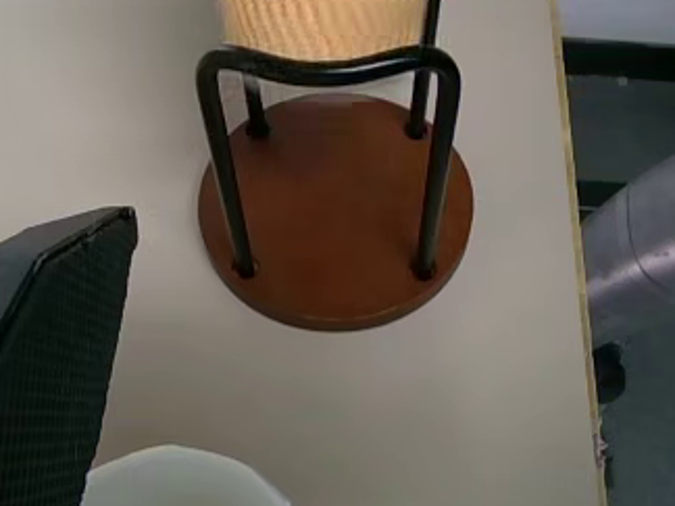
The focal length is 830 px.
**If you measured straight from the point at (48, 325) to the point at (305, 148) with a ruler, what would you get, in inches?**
About 10.2 inches

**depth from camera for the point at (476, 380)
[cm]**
About 29.2 centimetres

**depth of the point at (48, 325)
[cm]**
About 7.5 centimetres

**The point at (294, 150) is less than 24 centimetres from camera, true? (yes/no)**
No

